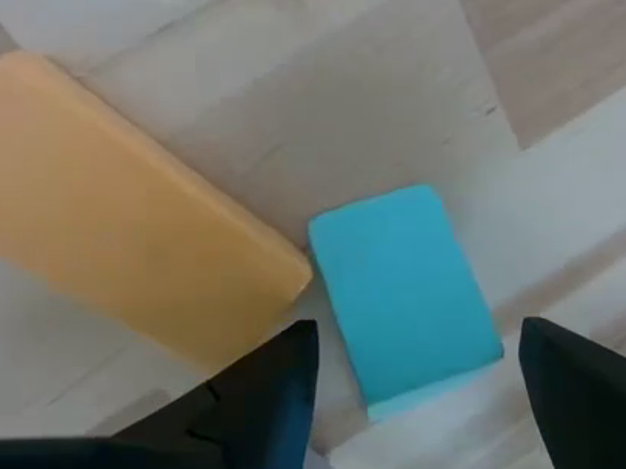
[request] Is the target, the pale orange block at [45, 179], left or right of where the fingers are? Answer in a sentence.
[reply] Relative to the end effector, the pale orange block at [45, 179] falls on the left.
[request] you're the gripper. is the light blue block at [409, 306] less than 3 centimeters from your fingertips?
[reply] Yes.
